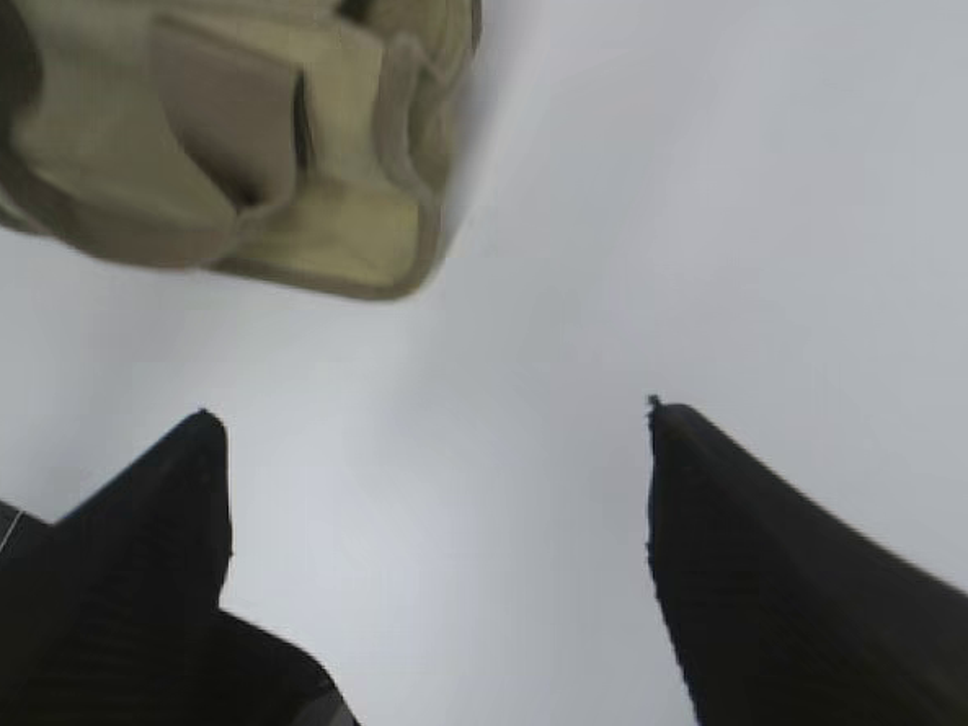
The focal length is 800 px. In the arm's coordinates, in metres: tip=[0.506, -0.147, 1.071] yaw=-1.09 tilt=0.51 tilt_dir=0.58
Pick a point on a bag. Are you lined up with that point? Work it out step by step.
Bag: pixel (234, 108)
Going straight down, the gripper lands at: (463, 402)
Gap right in the image ≈ -0.071 m
Gap up in the image ≈ 0.100 m
Image right, in the arm's axes = (cos(yaw), sin(yaw)) = (cos(-1.09), sin(-1.09)) = (0.462, -0.887)
Image up, in the arm's axes = (-sin(yaw), cos(yaw)) = (0.887, 0.462)
Move = gap right × image right + gap up × image up = -0.071 × (0.462, -0.887) + 0.100 × (0.887, 0.462) = (0.056, 0.109) m
New position = tip + move = (0.506, -0.147) + (0.056, 0.109) = (0.562, -0.038) m
Length of the move = √(0.056² + 0.109²) = 0.123 m
Lined up (within 0.02 m)? 0.123 ≥ 0.02, so no
